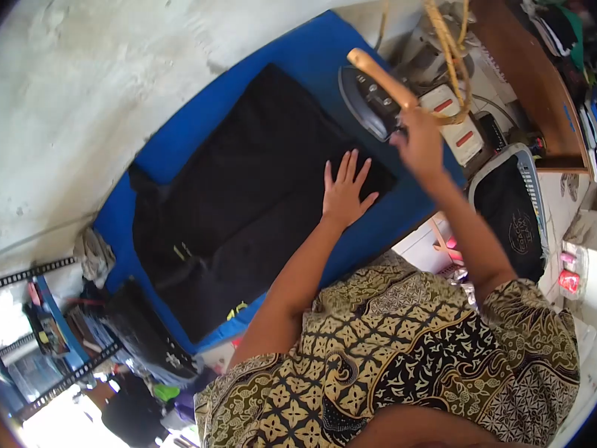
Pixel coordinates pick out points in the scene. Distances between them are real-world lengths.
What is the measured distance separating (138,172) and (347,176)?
0.568 metres

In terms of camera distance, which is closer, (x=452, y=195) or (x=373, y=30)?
(x=452, y=195)

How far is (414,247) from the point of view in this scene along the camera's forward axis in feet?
3.898

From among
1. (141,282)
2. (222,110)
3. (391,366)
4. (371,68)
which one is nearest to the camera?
(391,366)

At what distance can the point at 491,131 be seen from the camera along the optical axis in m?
0.851

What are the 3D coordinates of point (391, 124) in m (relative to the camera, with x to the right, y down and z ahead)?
(0.205, -0.216, 0.440)

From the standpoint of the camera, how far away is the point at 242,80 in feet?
1.531

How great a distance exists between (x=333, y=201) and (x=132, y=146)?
0.555 m

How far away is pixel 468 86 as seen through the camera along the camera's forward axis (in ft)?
1.070

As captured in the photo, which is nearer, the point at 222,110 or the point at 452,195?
the point at 452,195

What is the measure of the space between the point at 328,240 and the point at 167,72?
0.494 meters

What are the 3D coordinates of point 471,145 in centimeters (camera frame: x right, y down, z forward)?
(48.2, -21.3, 47.5)

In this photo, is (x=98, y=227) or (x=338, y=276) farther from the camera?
(x=98, y=227)

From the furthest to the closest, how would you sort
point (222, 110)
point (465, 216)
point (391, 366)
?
1. point (222, 110)
2. point (465, 216)
3. point (391, 366)

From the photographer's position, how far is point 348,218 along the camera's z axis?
0.463 meters

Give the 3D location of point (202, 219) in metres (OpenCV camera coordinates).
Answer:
(-0.235, -0.010, 0.529)

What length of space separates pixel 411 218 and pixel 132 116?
717mm

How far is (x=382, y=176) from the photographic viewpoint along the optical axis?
0.479 m

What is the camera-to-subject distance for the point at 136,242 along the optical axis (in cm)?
57.1

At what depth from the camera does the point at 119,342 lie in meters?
0.567

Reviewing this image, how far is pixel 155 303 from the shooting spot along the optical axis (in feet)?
1.925

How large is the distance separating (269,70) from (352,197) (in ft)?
1.201

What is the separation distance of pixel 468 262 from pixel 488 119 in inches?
46.81
